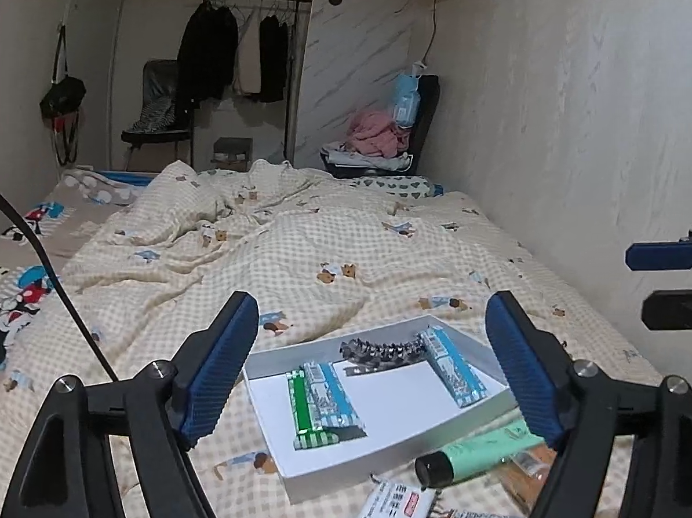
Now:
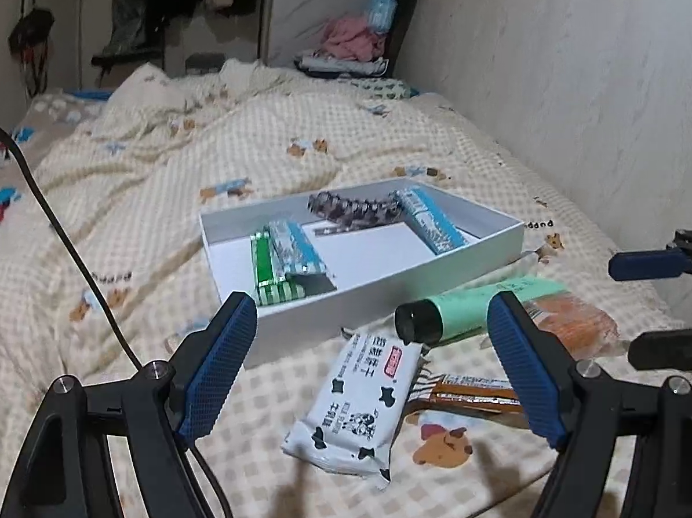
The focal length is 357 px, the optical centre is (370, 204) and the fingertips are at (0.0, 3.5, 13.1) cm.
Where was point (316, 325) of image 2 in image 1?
[350, 475]
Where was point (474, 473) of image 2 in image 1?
out of view
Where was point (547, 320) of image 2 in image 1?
[539, 471]
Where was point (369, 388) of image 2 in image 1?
out of view
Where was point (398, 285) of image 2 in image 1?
[418, 441]
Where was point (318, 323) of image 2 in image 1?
[351, 474]
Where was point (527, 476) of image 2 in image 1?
out of view
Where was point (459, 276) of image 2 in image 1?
[471, 425]
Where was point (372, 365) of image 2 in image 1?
[395, 507]
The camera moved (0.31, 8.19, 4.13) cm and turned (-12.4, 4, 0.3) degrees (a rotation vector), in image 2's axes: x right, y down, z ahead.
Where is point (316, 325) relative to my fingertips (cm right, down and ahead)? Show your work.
In image 1: (350, 475)
Lens distortion: too large to triangulate
Estimated depth ≈ 21.4 cm
Right of the camera ≈ -3.4 cm
Down from the camera ≈ 7.6 cm
Offset = (right, down, depth) − fingertips = (-3.4, 7.6, 21.4) − (0.0, 3.5, 13.1) = (-3.4, 4.1, 8.3) cm
Between the fingers? no
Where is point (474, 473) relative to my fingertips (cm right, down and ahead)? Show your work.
In image 1: out of view, so can't triangulate
Estimated depth ≈ 13.2 cm
Right of the camera ≈ 5.1 cm
Down from the camera ≈ 13.2 cm
Offset = (right, down, depth) − fingertips = (5.1, 13.2, 13.2) − (0.0, 3.5, 13.1) = (5.1, 9.7, 0.1) cm
Between the fingers? no
